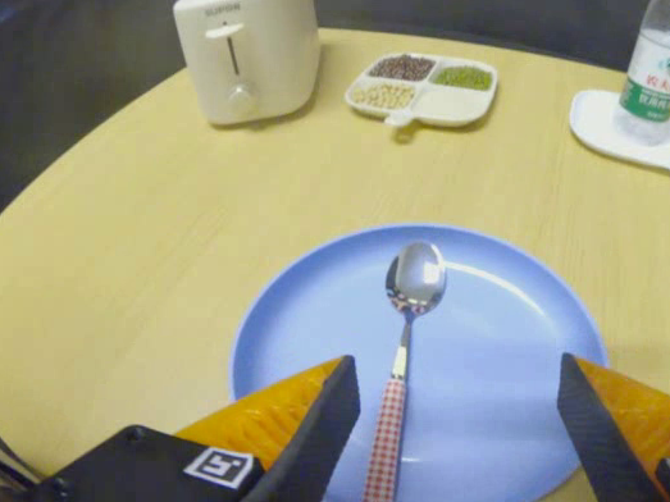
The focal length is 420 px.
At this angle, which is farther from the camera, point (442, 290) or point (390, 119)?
point (390, 119)

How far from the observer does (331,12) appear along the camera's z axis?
2.251ft

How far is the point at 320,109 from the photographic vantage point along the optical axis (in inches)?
17.58

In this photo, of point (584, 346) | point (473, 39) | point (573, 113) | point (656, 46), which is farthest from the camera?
point (473, 39)

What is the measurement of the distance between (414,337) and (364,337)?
0.099 feet

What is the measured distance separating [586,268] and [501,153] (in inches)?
6.16

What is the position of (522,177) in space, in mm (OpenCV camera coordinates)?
(160, -72, 330)

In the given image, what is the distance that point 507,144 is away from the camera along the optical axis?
1.187 ft

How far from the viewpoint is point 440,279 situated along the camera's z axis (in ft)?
0.87

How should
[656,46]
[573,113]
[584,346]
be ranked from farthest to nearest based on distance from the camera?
[573,113]
[656,46]
[584,346]

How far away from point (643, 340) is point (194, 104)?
56.3 cm

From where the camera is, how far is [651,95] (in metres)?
0.28

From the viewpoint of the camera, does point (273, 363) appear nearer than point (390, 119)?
Yes

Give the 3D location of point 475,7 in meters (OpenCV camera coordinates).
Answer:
(0.202, -0.459, 0.550)

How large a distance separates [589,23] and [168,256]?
0.68 metres

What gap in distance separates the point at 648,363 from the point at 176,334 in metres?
0.32

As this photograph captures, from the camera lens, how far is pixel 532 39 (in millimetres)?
544

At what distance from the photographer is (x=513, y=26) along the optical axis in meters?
0.54

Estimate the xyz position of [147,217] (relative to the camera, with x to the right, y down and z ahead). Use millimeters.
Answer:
(-182, -29, 373)

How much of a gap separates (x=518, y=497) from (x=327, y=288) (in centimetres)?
18.2

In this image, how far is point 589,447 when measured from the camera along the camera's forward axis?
0.10m

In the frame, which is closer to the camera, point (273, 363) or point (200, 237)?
point (273, 363)

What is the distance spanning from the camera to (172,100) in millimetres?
527
